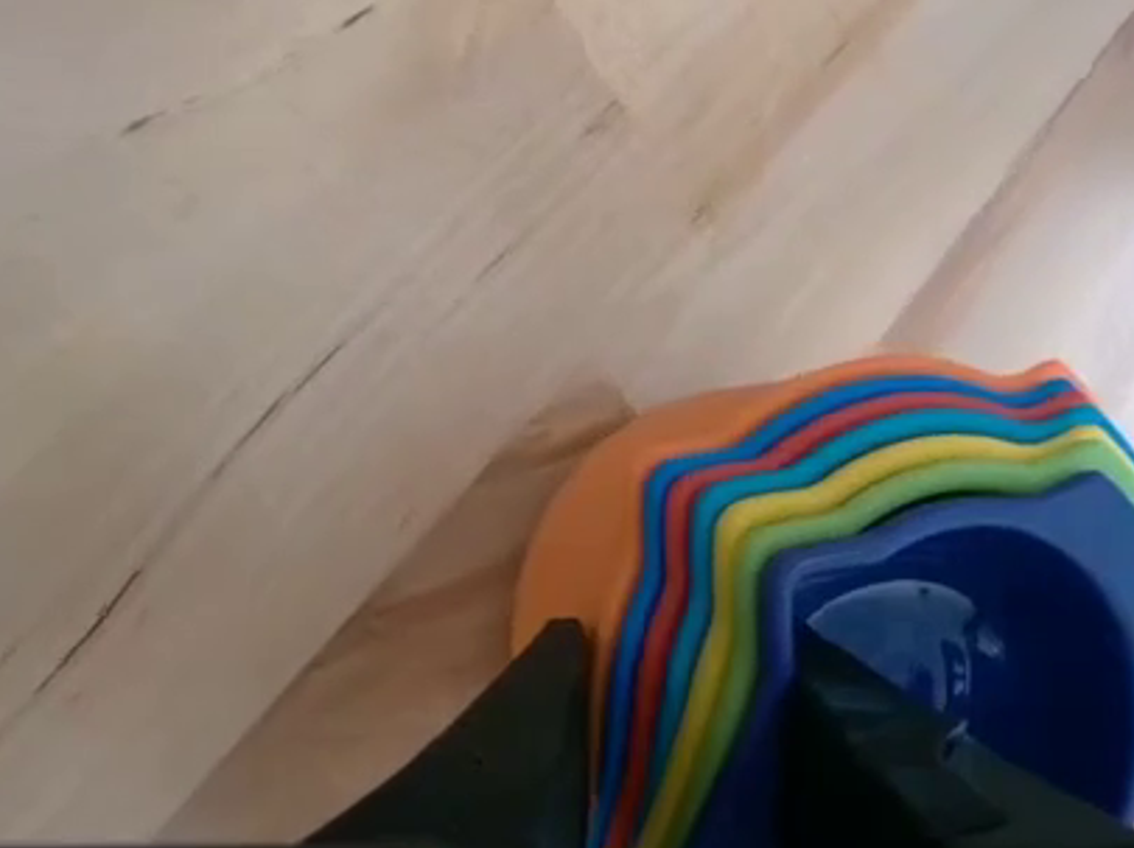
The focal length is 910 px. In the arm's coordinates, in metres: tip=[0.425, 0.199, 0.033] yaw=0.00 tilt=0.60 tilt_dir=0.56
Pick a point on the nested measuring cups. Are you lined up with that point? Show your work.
Nested measuring cups: at (880, 633)
Going straight down, the gripper lands at: (505, 594)
Gap right in the image ≈ 0.018 m
Gap up in the image ≈ 0.002 m
Image right, in the arm's axes = (cos(yaw), sin(yaw)) = (cos(0.00), sin(0.00)) = (1.000, 0.000)
Image up, in the arm's axes = (-sin(yaw), cos(yaw)) = (0.000, 1.000)
Move = gap right × image right + gap up × image up = 0.018 × (1.000, 0.000) + 0.002 × (0.000, 1.000) = (0.018, 0.002) m
Target = tip + move = (0.425, 0.199) + (0.018, 0.002) = (0.443, 0.201) m
Distance to move = √(0.018² + 0.002²) = 0.018 m
Lined up (within 0.02 m)? 0.018 < 0.02, so yes
